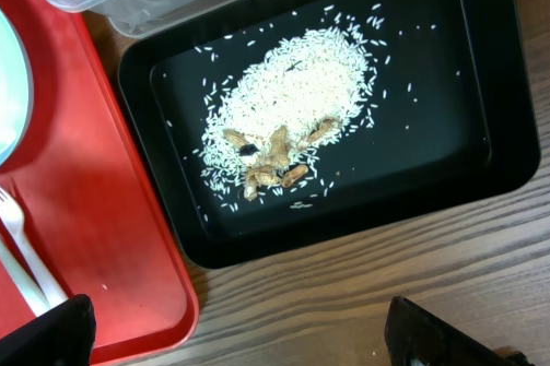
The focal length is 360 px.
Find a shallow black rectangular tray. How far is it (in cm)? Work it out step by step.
Pixel: (505, 151)
Edges: (143, 155), (521, 54)
Apparent size = sqrt((521 - 143)^2 + (155 - 54)^2) = 391 px
Physical size: about 27.4 cm
Distance = focal length * physical size / apparent size = 360 * 27.4 / 391 = 25.2 cm
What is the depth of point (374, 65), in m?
0.275
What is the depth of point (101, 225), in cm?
33.5
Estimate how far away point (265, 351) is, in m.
0.347
